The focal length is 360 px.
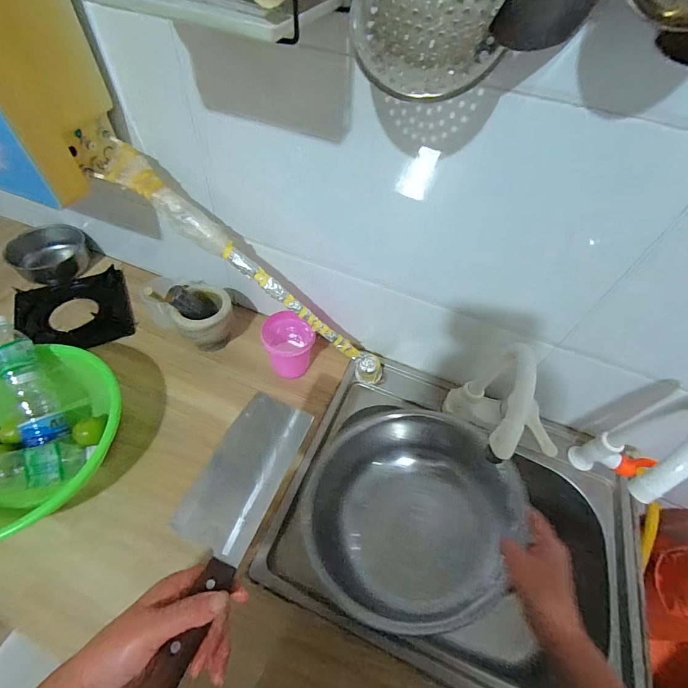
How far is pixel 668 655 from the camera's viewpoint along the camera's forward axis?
1.938 ft

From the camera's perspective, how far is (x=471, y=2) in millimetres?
298

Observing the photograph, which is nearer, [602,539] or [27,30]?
[27,30]

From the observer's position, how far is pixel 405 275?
0.679 meters

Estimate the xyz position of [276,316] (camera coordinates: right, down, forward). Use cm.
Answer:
(-12.7, -5.2, 67.2)

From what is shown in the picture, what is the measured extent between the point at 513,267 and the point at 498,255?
32mm

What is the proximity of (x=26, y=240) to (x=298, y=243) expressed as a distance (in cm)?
62.7

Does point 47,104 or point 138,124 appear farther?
point 138,124

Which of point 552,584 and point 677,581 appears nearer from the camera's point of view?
point 552,584

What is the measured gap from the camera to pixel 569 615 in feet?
1.112

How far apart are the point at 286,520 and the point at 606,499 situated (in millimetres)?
509

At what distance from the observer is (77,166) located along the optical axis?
0.503m

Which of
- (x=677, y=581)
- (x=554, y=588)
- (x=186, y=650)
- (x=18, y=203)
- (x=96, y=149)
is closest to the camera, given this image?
(x=186, y=650)

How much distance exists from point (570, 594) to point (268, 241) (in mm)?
638

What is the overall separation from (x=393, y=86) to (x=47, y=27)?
44.4cm

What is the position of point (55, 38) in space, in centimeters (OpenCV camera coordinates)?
(-35.7, -37.8, 43.3)

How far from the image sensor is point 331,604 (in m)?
0.504

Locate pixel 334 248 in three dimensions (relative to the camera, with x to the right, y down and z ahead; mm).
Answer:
(-19, -180, 677)

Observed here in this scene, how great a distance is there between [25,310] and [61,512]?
0.436m

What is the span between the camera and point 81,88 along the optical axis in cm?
47.8

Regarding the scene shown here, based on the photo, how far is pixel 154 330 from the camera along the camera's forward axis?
72.7 cm

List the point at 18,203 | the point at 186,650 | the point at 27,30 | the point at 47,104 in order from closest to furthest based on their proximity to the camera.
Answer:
the point at 186,650, the point at 27,30, the point at 47,104, the point at 18,203

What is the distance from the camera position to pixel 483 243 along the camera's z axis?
59.2cm
